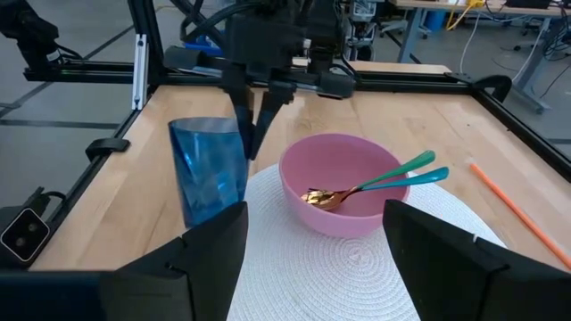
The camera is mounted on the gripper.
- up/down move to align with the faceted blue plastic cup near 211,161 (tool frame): Down: 4.0 cm.
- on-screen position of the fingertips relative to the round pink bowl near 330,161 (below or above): Below.
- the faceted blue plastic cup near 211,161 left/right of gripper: Left.
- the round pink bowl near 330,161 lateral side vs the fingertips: Right.
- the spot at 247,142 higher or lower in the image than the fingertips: Higher.
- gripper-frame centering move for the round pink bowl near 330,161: Right: 4.9 cm / down: 8.5 cm.
